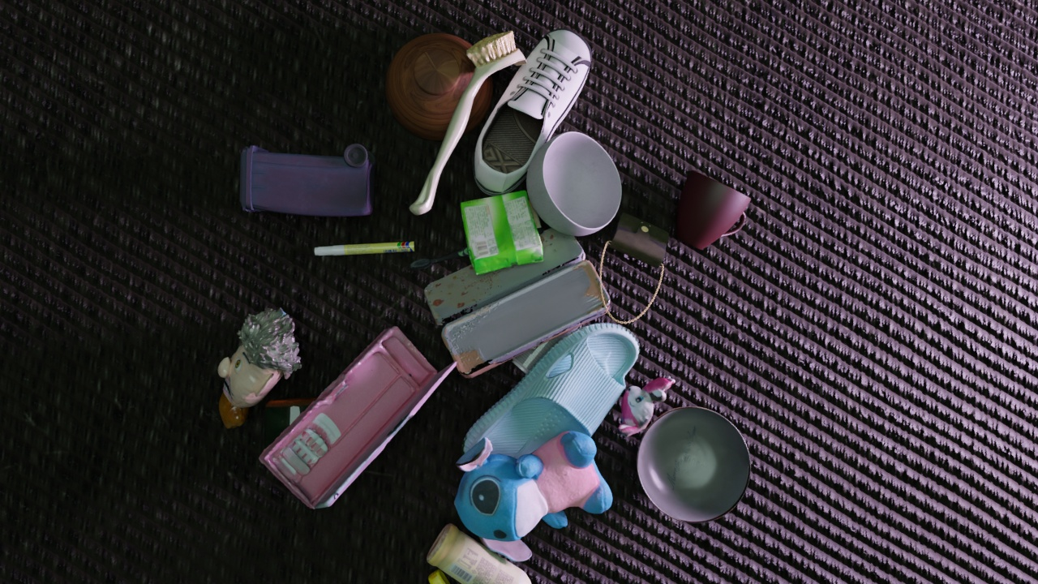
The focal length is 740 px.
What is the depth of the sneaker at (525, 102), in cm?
98.1
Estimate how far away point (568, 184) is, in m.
0.95
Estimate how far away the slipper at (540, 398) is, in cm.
95.8
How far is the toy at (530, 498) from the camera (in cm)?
91.7
